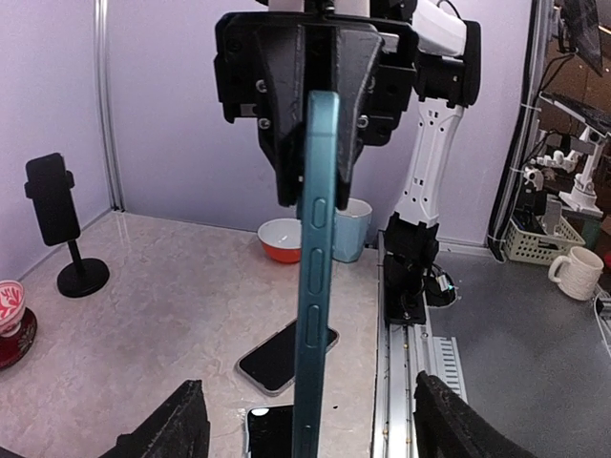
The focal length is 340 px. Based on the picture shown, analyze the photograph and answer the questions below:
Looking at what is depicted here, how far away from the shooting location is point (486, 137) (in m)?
0.65

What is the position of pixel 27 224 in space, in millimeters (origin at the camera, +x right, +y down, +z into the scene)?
(-612, -10, 562)

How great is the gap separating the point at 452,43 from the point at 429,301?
0.42 metres

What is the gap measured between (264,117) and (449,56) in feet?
1.20

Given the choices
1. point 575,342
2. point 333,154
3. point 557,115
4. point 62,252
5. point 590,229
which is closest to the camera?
point 333,154

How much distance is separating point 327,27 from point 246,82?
5.1 cm

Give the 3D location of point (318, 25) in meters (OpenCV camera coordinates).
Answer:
(0.005, -0.089, 0.129)

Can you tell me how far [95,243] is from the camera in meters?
0.67

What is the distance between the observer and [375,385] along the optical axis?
1.366 feet

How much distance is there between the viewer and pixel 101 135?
776 mm

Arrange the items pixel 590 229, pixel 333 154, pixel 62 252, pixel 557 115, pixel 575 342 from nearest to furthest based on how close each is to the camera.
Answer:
pixel 333 154, pixel 575 342, pixel 557 115, pixel 62 252, pixel 590 229

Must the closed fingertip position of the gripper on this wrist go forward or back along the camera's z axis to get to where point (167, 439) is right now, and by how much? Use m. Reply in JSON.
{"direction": "back", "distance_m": 0.033}

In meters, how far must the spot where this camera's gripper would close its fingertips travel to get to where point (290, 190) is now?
0.07

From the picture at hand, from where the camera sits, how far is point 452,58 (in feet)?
1.29

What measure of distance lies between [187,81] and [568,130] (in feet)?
2.91

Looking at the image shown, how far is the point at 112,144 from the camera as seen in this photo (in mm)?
801

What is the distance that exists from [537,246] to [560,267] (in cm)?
8.2

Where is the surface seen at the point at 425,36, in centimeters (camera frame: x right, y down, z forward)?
(13.3, -21.6, 32.0)

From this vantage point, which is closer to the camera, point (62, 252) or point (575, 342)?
point (575, 342)

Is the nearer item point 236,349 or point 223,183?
point 236,349

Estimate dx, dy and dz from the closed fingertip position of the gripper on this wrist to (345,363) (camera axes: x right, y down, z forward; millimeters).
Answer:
(53, 137, 354)

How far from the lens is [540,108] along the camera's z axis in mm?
564

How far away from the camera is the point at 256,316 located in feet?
1.72

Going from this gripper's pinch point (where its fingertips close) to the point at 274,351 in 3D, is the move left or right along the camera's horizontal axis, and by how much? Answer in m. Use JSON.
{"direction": "left", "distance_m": 0.046}

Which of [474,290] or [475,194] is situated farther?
[475,194]

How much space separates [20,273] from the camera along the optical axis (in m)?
0.55

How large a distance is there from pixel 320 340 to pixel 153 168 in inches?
34.04
